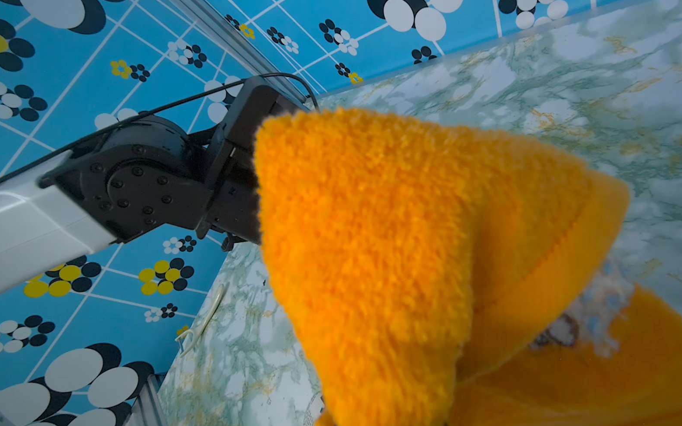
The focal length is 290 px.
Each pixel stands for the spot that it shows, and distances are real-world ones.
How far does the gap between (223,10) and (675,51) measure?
0.777 metres

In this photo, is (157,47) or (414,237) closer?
(414,237)

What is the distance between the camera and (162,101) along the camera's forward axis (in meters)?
0.680

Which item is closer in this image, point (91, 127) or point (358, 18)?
point (358, 18)

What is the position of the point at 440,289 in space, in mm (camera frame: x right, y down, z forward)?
(19, 13, 51)

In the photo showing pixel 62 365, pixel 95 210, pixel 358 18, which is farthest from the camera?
pixel 62 365

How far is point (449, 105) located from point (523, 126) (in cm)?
12.1

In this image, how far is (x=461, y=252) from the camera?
5.1 cm

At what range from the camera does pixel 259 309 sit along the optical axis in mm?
526

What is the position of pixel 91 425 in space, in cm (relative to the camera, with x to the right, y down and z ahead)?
(-49.2, 39.7, 65.0)

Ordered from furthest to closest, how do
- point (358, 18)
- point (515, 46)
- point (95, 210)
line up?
point (358, 18) > point (515, 46) > point (95, 210)

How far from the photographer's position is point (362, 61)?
621mm

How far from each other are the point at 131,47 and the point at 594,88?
2.596 feet

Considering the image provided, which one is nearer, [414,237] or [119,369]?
[414,237]

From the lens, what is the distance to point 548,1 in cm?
35.7

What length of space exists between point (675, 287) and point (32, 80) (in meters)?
0.891

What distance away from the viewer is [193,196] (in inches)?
8.88

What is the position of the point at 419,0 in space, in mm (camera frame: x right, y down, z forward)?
(127, -317, 454)

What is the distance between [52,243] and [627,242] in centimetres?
42.3

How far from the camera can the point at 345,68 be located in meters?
0.662

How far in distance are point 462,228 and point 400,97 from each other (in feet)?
1.623

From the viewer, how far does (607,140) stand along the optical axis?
0.797 feet

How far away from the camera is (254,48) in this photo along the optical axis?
2.466ft
